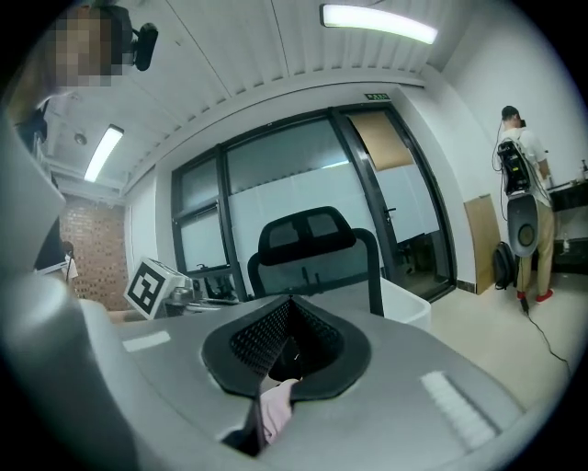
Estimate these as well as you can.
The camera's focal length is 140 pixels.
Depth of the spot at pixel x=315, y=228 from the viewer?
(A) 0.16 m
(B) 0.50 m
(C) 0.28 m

(B)

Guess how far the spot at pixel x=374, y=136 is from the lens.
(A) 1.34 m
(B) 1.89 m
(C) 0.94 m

(A)

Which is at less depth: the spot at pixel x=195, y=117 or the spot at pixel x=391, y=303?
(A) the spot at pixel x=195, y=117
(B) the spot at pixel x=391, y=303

(B)

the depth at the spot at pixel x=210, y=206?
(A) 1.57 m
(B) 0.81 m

(A)

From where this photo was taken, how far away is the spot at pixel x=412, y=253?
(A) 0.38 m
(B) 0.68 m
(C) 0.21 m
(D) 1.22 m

(D)

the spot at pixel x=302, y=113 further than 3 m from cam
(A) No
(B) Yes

(A)

